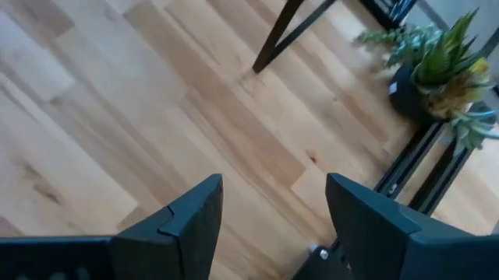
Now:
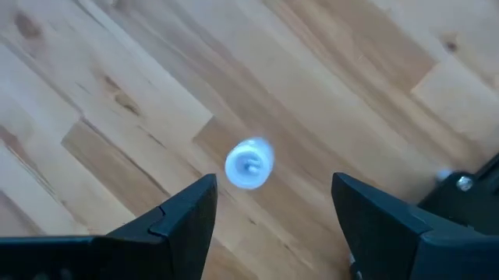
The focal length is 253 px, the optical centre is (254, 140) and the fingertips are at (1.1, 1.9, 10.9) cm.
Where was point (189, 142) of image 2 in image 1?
[113, 228]
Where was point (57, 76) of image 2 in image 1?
out of view
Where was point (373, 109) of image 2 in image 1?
[267, 201]
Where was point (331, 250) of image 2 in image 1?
out of view
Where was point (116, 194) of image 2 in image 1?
out of view
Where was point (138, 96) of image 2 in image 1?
[61, 184]
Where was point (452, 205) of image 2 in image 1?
[318, 272]
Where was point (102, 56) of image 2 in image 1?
[26, 145]
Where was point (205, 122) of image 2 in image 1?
[130, 210]
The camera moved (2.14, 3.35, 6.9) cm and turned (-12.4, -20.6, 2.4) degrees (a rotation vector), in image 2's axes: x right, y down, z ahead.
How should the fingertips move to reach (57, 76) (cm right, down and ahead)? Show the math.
Match in image 1: out of view, so can't triangulate
Depth by eye ≈ 25.3 cm
Right of the camera ≈ -20.1 cm
Down from the camera ≈ -6.5 cm
From the fingertips = (right, down, depth) - fingertips = (-20.1, -6.5, 25.3) - (1.1, 1.9, 10.9) = (-21.2, -8.4, 14.4) cm
Between the fingers? no
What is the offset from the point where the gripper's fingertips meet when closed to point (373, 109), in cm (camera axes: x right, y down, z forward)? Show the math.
Match in image 1: (267, 201)
Lens distortion: small
Without the rotation = (267, 201) rotated by (12.4, 20.6, -2.4) degrees = (364, 145)
Parallax in y = 145 - 109 = 36 px
Pixels from centre = 145 - 140 = 5 px
Depth = (focal length * move down - pixels from centre * move ahead) / parallax = (253 * 3.35 - 5 * 6.9) / 36 = (847.55 - 34.5) / 36 = 813.05 / 36 = 22.6 cm
Right of the camera = (x - centre x) * depth / focal length = (373 - 254) * 22.6 / 253 = 10.6 cm
Down from the camera = (y - centre y) * depth / focal length = (109 - 140) * 22.6 / 253 = -2.8 cm
From the fingertips = (right, down, depth) - fingertips = (10.6, -2.8, 22.6) - (1.1, 1.9, 10.9) = (9.5, -4.7, 11.7) cm
Between the fingers? no
